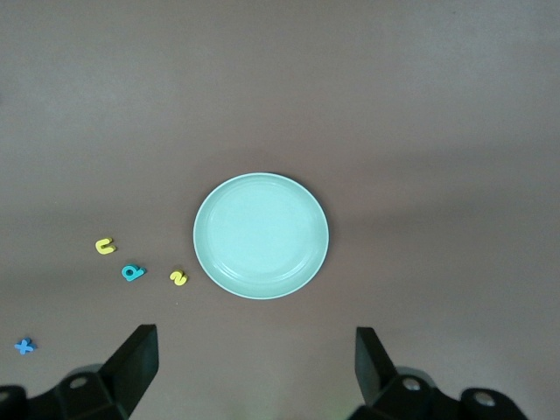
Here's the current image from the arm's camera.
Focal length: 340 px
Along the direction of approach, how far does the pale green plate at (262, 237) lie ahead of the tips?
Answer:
14.0 inches
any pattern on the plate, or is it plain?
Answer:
plain, no pattern
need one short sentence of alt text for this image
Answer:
A turquoise plate and a few small colourful letter-like pieces sit on a grey surface in front of a black gripper.
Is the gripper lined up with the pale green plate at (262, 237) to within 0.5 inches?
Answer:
No
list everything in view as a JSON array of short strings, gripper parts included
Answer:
["turquoise plate", "yellow C-shaped piece", "blue letter-like piece with a hole", "small yellow curvy piece", "blue X-shaped piece", "two black gripper fingers", "grey surface"]
